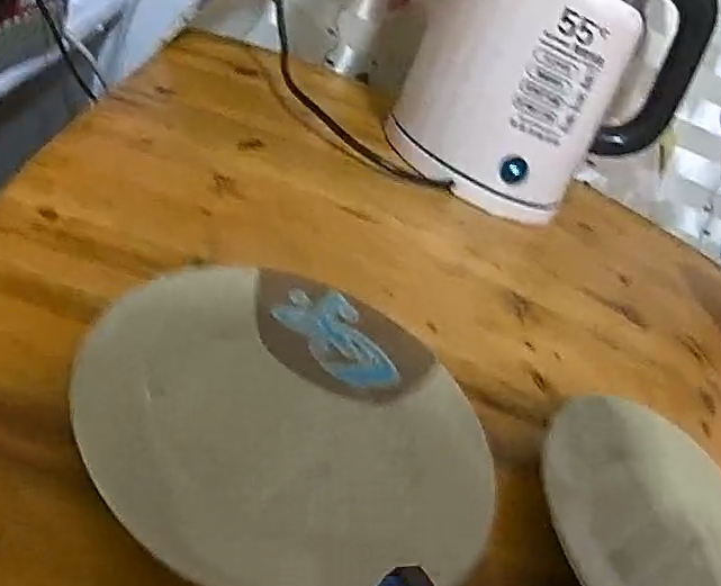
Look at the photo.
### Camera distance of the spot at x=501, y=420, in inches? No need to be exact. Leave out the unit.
12

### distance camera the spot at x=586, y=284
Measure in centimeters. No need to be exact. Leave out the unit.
46

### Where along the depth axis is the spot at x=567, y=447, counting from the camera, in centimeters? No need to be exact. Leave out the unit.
28

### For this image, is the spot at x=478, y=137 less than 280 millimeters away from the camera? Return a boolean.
false

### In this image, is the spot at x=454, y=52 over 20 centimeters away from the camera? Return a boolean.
true

